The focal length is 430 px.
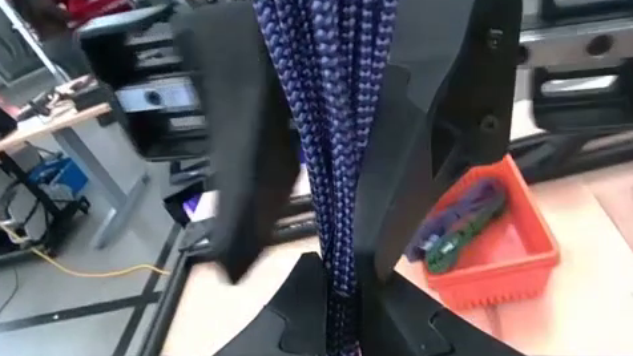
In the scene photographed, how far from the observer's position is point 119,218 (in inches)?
107.51

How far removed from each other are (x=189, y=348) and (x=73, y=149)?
8.071ft

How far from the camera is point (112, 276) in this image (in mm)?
2272

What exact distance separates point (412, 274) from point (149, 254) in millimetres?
2130

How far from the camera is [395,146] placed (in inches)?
3.52

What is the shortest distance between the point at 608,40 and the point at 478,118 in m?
0.04

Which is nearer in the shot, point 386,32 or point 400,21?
point 386,32

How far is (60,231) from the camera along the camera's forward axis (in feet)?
9.21

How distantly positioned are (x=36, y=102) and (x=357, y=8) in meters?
2.73

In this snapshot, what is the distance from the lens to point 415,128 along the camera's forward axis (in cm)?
9.0

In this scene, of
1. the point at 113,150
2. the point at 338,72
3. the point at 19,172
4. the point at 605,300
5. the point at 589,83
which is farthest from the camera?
the point at 113,150

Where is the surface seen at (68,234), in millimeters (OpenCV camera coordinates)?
(-1685, 383, 2843)

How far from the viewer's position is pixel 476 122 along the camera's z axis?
0.423 ft

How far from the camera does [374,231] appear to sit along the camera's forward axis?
0.278 feet

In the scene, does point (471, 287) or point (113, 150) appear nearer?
point (471, 287)

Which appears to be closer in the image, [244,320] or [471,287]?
[471,287]

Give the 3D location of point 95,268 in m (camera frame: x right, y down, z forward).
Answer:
(-1.270, 0.522, 2.396)

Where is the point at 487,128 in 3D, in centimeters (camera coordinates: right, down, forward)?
(5.1, -1.5, 13.0)

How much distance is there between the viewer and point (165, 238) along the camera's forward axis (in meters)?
2.39

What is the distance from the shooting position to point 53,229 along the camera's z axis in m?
2.77

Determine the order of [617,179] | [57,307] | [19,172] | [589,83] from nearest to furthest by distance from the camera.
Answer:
[589,83], [617,179], [57,307], [19,172]

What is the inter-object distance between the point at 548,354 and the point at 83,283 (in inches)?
98.43

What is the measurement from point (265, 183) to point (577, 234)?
1.441 feet
